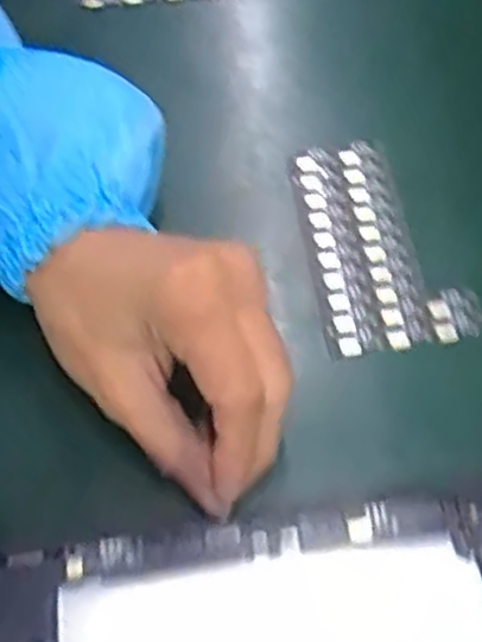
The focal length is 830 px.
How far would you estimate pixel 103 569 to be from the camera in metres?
0.279

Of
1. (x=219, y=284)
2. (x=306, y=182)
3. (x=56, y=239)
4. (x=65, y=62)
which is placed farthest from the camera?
(x=306, y=182)

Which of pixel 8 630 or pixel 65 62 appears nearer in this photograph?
pixel 8 630

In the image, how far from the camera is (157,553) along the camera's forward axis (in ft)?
0.926

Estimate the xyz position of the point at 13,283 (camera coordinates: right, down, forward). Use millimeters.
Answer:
(-83, -14, 305)

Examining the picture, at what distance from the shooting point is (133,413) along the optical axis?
28.7 cm

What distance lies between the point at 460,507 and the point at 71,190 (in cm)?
17.7

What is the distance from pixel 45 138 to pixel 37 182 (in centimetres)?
2.0

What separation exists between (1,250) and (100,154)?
0.056 meters

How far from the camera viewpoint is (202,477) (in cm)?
28.9

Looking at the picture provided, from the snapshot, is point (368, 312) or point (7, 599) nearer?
point (7, 599)

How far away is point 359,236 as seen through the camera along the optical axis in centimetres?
35.7

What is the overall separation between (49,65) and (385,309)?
16.7cm

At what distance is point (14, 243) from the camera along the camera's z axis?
29.9cm

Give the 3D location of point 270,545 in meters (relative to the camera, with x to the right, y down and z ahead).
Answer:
(0.010, 0.076, 0.284)

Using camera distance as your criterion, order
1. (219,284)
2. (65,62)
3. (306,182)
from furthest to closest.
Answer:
1. (306,182)
2. (65,62)
3. (219,284)

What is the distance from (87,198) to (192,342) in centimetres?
7.9

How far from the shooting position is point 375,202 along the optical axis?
0.365 meters

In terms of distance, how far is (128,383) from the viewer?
0.931ft

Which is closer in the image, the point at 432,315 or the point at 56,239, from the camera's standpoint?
the point at 56,239

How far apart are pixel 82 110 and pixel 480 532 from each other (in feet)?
0.702

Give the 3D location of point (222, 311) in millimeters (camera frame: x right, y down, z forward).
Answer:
(-6, -3, 267)

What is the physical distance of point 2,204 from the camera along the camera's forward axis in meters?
0.299
